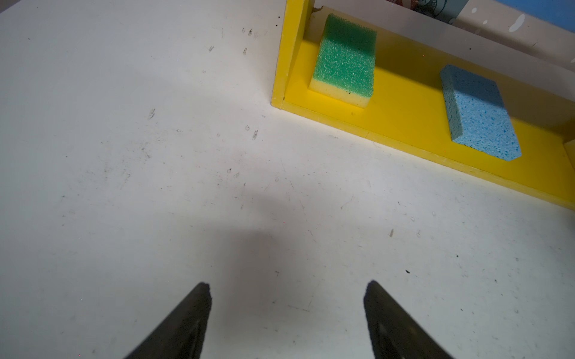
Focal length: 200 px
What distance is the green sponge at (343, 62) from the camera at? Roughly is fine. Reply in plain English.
The estimated depth of the green sponge at (343, 62) from the camera is 23 centimetres.
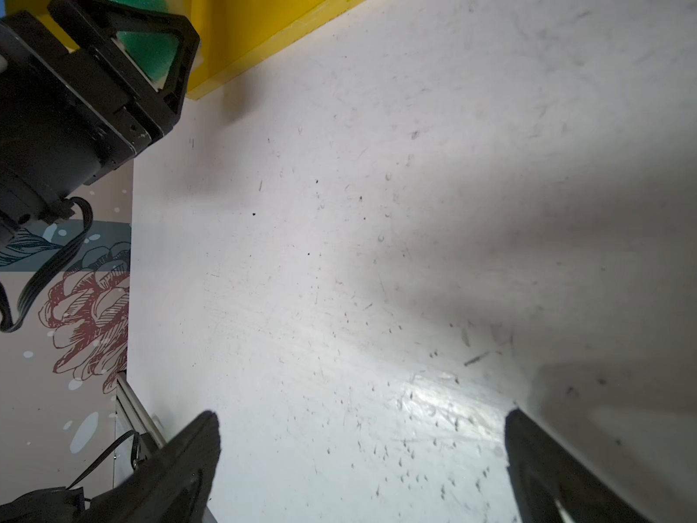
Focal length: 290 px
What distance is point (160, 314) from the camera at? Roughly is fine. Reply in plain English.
The estimated depth of point (160, 314) from the camera is 41 centimetres.
